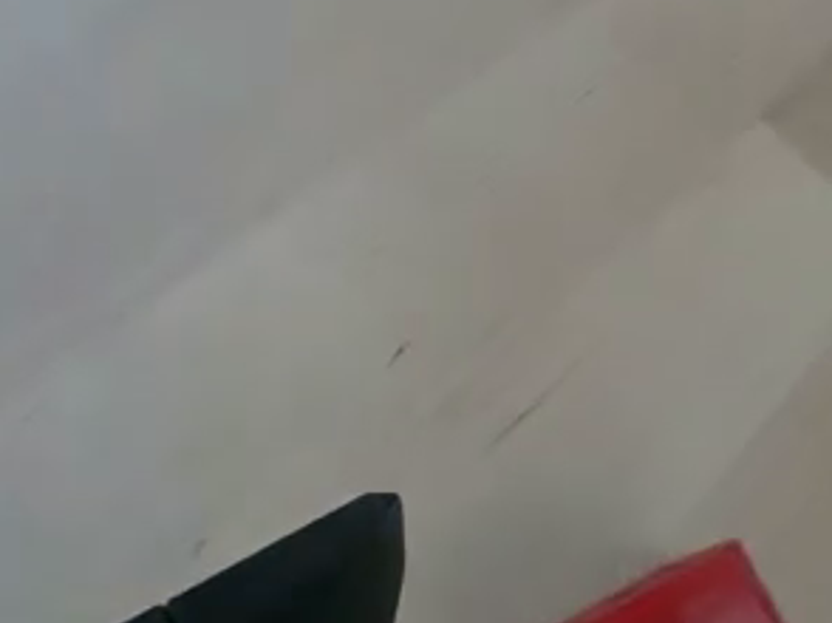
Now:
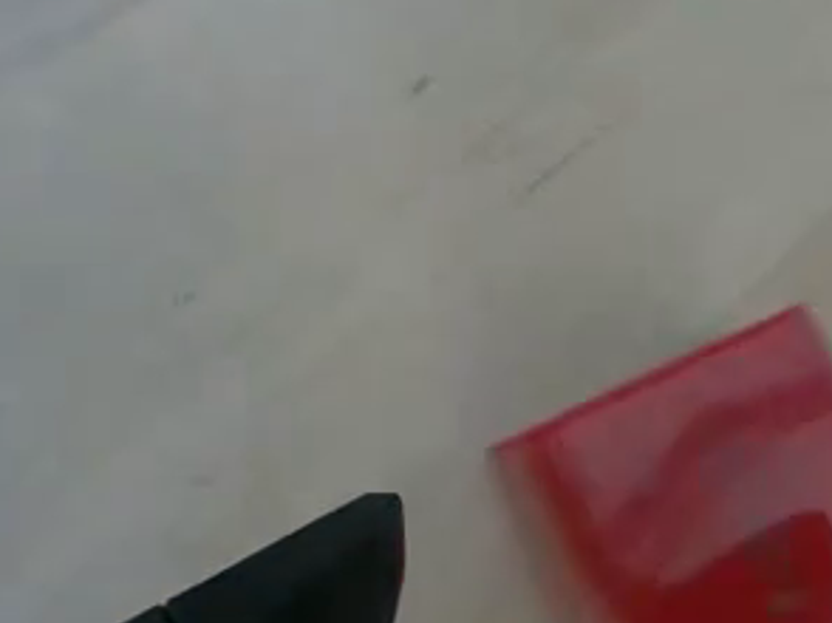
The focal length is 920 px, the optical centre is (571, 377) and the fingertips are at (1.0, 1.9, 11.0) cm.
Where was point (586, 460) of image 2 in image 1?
out of view
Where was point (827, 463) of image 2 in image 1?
out of view
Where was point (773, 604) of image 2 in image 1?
out of view
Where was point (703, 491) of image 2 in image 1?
out of view
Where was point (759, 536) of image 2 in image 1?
out of view
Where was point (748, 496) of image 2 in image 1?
out of view
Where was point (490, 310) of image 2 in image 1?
[464, 544]
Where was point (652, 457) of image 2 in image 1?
out of view
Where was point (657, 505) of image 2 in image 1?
out of view
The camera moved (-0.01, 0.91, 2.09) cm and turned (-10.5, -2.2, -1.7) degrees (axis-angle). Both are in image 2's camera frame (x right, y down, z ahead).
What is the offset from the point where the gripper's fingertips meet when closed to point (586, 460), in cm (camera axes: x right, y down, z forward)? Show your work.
Match in image 1: out of view, so can't triangulate
Depth by eye ≈ 11.3 cm
Right of the camera = (x - centre x) · depth / focal length = (586 - 571) · 11.3 / 920 = 0.2 cm
Down from the camera = (y - centre y) · depth / focal length = (460 - 377) · 11.3 / 920 = 1.0 cm
Offset = (right, down, depth) - fingertips = (0.2, 1.0, 11.3) - (1.0, 1.9, 11.0) = (-0.8, -0.9, 0.3) cm
Would the fingertips close on that exact spot? maybe
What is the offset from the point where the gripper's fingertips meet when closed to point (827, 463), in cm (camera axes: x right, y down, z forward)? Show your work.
Match in image 1: out of view, so can't triangulate
Depth by eye ≈ 12.2 cm
Right of the camera = (x - centre x) · depth / focal length = (827 - 571) · 12.2 / 920 = 3.4 cm
Down from the camera = (y - centre y) · depth / focal length = (463 - 377) · 12.2 / 920 = 1.1 cm
Offset = (right, down, depth) - fingertips = (3.4, 1.1, 12.2) - (1.0, 1.9, 11.0) = (2.4, -0.8, 1.2) cm
Would the fingertips close on that exact spot? maybe
